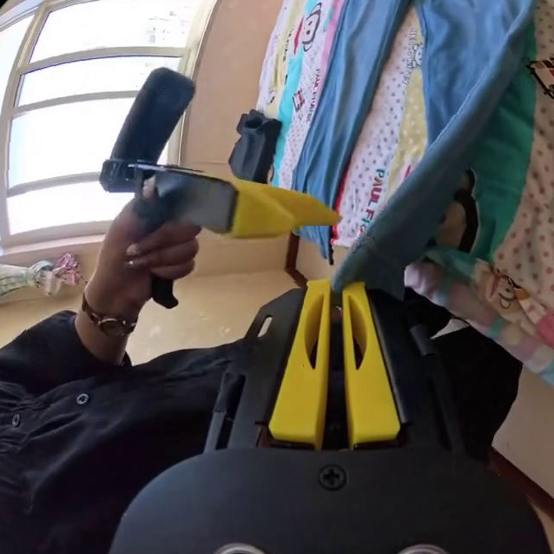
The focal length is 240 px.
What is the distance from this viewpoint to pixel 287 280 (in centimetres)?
190.0

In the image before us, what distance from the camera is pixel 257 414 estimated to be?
0.208 ft

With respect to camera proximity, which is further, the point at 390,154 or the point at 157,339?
the point at 157,339

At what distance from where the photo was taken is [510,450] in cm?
47.1

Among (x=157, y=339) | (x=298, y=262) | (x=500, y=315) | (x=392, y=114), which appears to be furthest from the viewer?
(x=298, y=262)

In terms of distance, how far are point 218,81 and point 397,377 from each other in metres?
1.632

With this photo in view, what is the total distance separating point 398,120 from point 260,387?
0.445m

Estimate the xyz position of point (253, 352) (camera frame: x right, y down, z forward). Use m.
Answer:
(-0.009, 0.026, 0.083)

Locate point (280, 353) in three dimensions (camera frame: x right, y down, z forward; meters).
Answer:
(0.001, 0.026, 0.081)

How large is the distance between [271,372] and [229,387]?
0.047ft

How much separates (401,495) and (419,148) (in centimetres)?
40.7

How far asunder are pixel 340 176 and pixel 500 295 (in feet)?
1.219

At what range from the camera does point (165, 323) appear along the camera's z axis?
1.314 metres

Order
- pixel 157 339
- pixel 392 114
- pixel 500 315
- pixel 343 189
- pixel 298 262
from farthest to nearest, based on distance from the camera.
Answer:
pixel 298 262 > pixel 157 339 > pixel 343 189 > pixel 392 114 > pixel 500 315

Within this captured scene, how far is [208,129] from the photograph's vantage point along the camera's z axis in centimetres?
128.9

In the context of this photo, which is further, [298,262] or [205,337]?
[298,262]

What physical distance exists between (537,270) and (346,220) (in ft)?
1.129

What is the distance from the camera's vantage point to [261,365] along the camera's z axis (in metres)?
0.078

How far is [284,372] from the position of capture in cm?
7.6

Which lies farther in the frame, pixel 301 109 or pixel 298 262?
pixel 298 262

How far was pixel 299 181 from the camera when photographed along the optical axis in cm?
62.5

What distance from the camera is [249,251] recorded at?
1836mm

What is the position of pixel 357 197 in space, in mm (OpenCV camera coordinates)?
(146, -151, 426)
